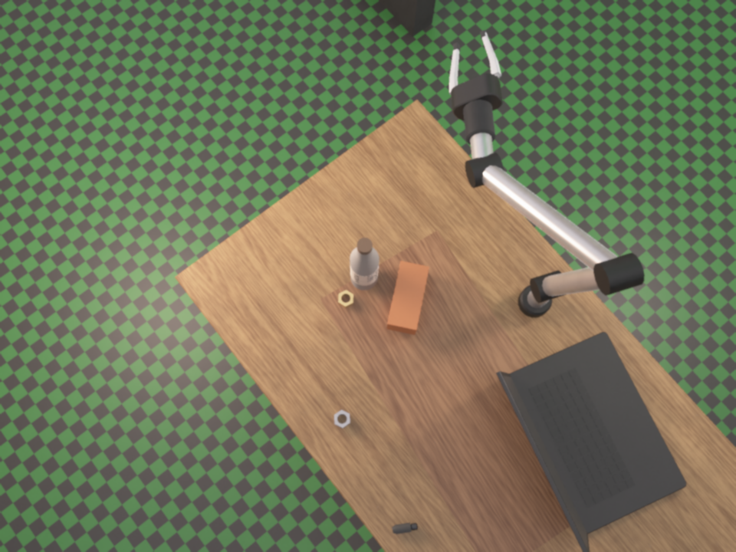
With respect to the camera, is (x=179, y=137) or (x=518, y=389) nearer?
(x=518, y=389)

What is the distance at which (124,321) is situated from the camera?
7.628ft

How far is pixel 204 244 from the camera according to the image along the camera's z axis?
7.860 feet

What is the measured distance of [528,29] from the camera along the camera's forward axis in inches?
103.16

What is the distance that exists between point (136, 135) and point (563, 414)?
1687 mm

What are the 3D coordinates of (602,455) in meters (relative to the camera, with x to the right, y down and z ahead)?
(0.484, 0.371, 1.542)

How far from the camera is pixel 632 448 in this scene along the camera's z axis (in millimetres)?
1547

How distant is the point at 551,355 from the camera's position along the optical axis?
5.247ft

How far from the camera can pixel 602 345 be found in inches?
63.22

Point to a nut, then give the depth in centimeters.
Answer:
(342,295), 162.9 centimeters

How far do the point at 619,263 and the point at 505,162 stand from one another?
1.388 m

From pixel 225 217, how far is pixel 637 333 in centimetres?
135.6

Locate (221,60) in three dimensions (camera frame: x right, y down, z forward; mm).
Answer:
(-507, -745, 2577)

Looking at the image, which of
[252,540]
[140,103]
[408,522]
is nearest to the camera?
[408,522]

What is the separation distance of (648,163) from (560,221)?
1.422 metres

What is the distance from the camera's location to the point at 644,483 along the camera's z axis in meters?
1.529

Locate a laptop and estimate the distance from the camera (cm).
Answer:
(592, 435), 155.3 cm

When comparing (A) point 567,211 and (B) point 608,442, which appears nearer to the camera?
(B) point 608,442

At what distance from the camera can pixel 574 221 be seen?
2428mm
